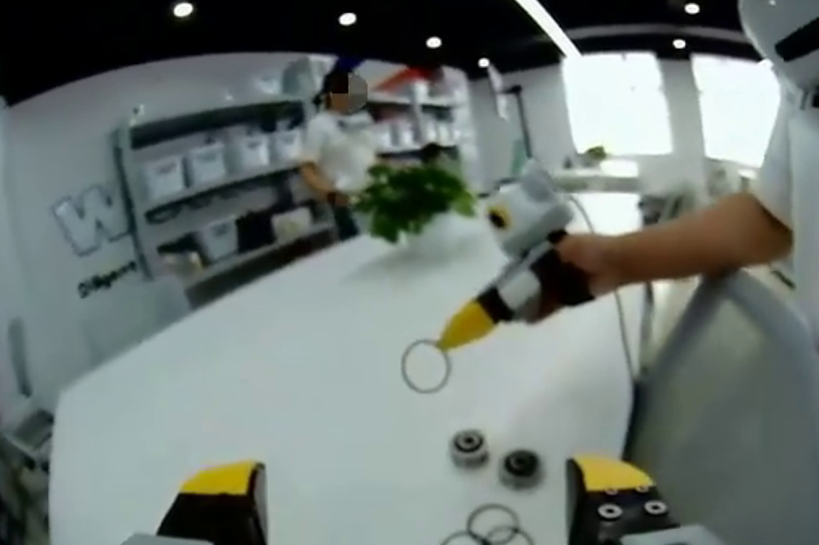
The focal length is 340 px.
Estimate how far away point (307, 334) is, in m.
0.680
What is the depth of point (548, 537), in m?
0.221
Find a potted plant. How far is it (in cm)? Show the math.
Position in the image: (413, 200)
Edge pixels: (353, 204), (474, 204)
Size in pixels = 474 - 353 = 121 px
Real size ≈ 34.8 cm
Distance = focal length · real size / size in pixels = 340 · 34.8 / 121 = 97.8 cm
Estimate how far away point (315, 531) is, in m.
0.267
